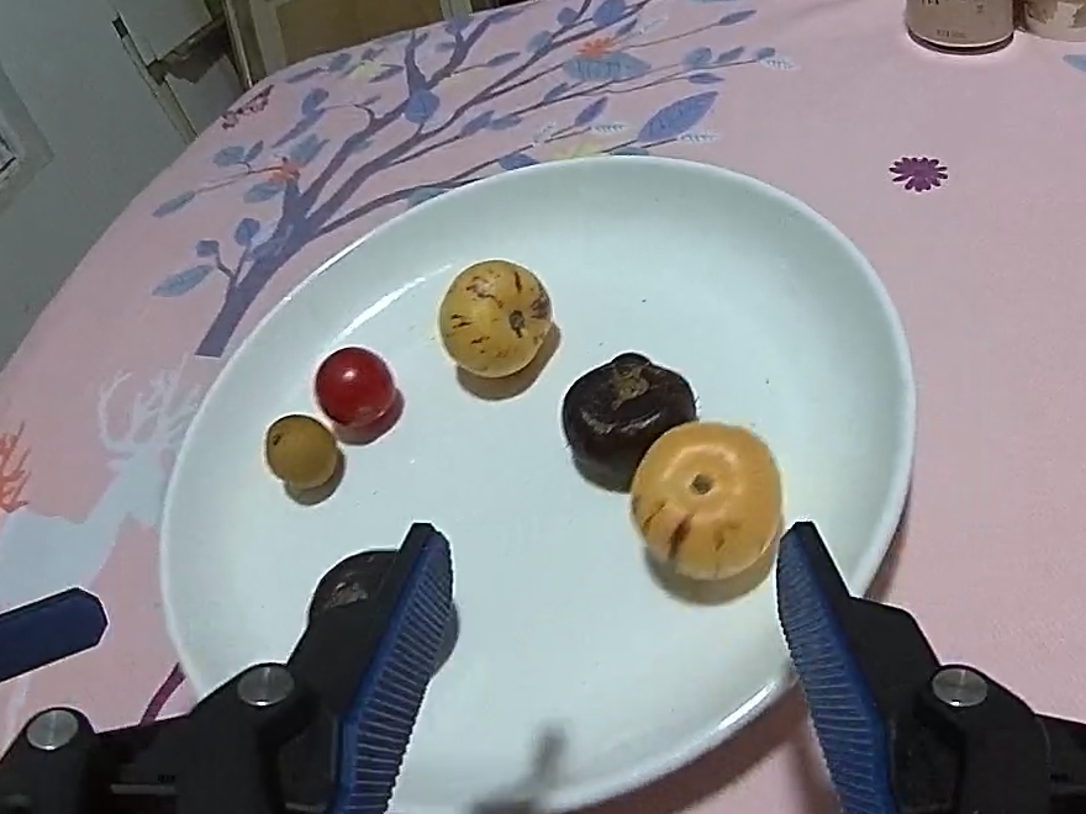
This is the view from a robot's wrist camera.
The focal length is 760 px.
The round yellow fruit seen at 499,323 less wide than 16 millimetres?
Answer:
No.
Checking: how far is the white oval plate seen at 581,680 from the round yellow fruit seen at 499,323, in mm?
Answer:
About 121 millimetres.
